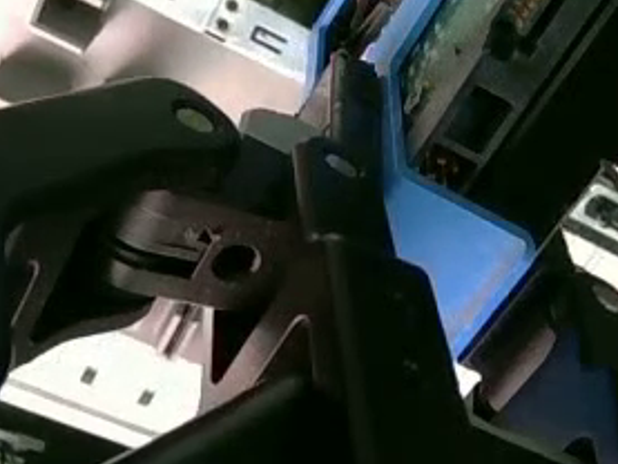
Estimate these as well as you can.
Taking depth into account, the spot at (179, 36) and the spot at (92, 449) are 107.8 centimeters apart.
Out of the spot at (43, 456) and the spot at (420, 391), the one further from the camera is the spot at (43, 456).
In this photo, of the spot at (179, 36) and the spot at (3, 257), the one closer to the camera is the spot at (3, 257).
As the crow flies, the spot at (3, 257) to the spot at (420, 391) is 4.0 centimeters.
The spot at (92, 449) is at a depth of 140.5 centimeters.
Of the spot at (99, 302) and the spot at (184, 451), the camera is farther from the spot at (99, 302).
